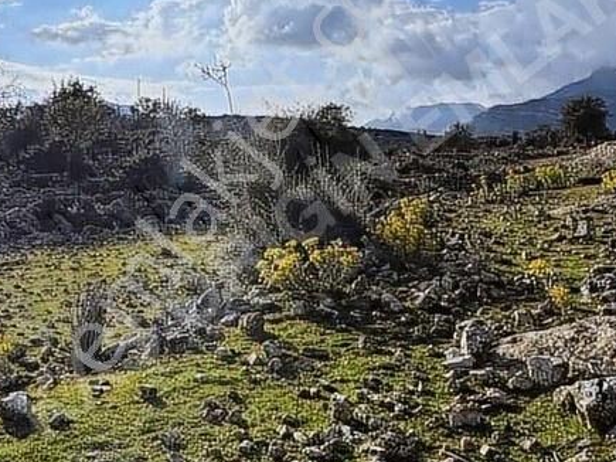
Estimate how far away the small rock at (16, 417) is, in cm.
441.8
